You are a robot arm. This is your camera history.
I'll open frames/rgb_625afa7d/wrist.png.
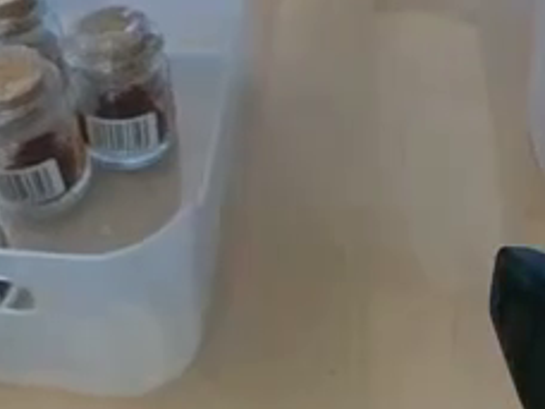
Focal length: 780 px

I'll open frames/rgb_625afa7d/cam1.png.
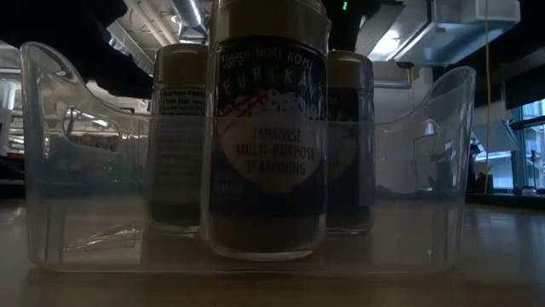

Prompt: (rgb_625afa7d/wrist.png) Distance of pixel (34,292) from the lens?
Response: ~0.208 metres

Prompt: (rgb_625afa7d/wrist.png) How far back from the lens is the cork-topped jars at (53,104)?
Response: ~0.271 metres

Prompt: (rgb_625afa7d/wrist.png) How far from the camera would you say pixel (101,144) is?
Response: ~0.303 metres

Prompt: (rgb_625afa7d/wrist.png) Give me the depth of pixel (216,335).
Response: ~0.267 metres

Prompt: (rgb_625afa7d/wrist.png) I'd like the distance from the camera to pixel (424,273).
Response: ~0.283 metres

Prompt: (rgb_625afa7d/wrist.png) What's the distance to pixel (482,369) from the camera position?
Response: ~0.259 metres

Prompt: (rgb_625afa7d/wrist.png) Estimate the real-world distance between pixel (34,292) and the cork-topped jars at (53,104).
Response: ~0.089 metres

